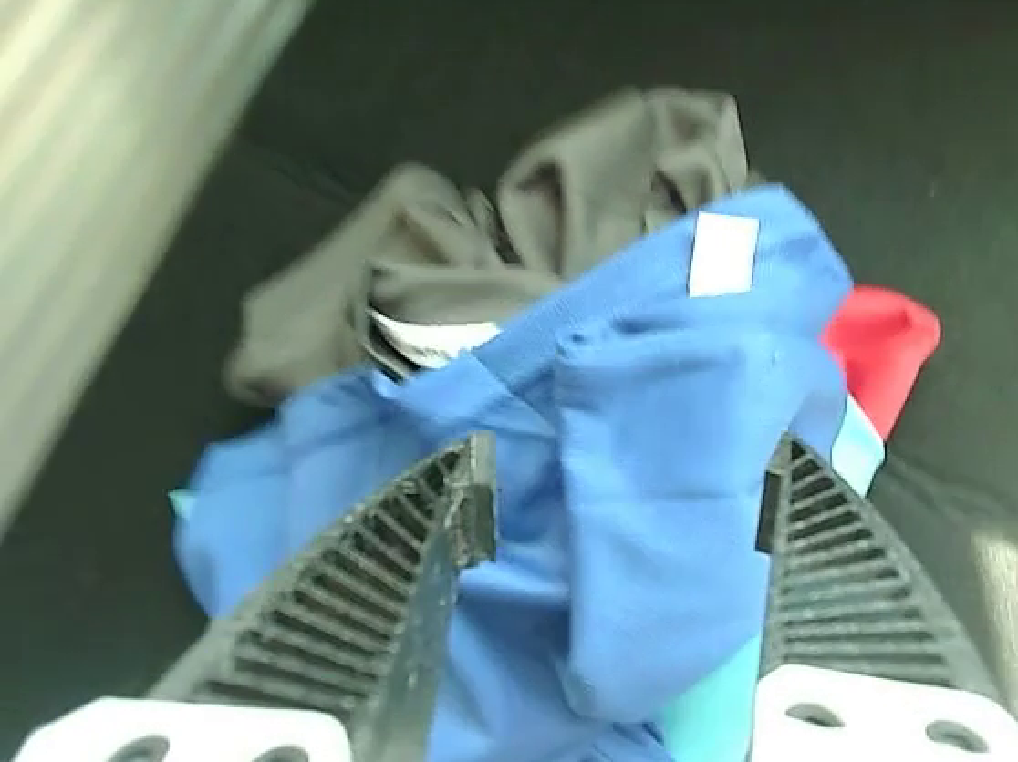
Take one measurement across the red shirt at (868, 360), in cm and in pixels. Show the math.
Real size ≈ 4.1 cm
Opposite edges: (850, 396), (903, 296)
Size in pixels = √((903 − 850)² + (396 − 296)²) = 113 px
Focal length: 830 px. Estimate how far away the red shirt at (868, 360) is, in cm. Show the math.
Depth = focal length × real size / size in pixels = 830 × 4.1 / 113 = 30.1 cm
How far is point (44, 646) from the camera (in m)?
0.383
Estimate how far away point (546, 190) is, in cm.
36.7
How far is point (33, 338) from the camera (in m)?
0.410
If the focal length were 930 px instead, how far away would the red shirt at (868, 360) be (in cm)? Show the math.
Depth = focal length × real size / size in pixels = 930 × 4.1 / 113 = 33.7 cm
